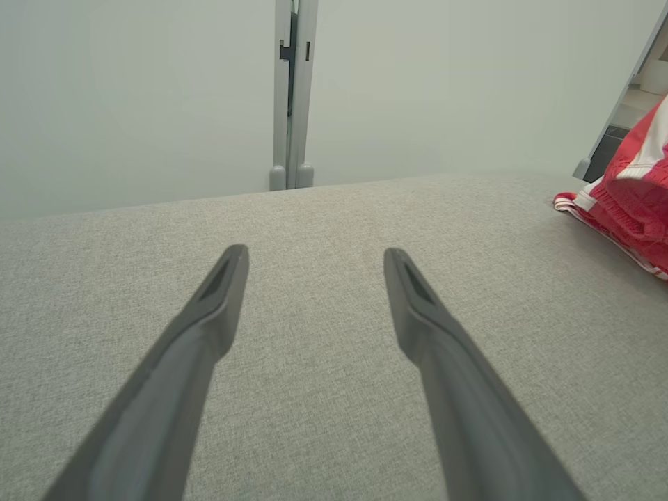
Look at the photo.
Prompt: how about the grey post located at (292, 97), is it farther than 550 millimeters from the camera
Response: yep

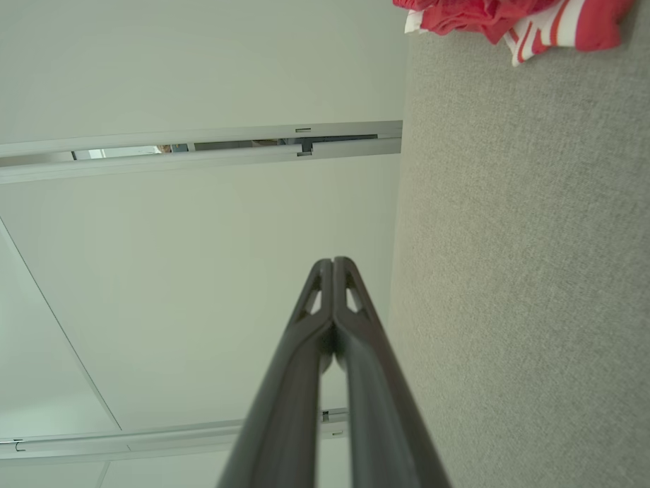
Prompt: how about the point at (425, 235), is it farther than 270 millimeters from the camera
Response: yep

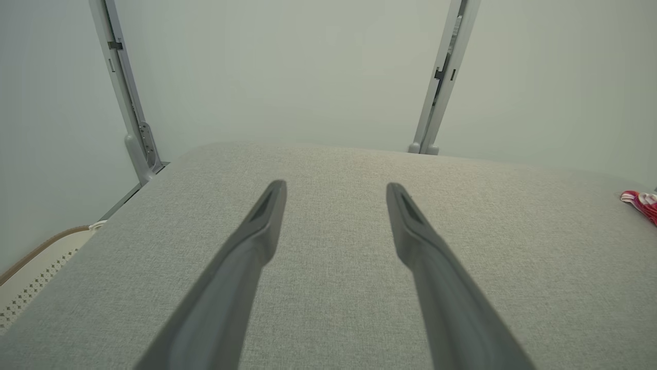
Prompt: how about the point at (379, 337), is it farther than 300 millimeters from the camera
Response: nope

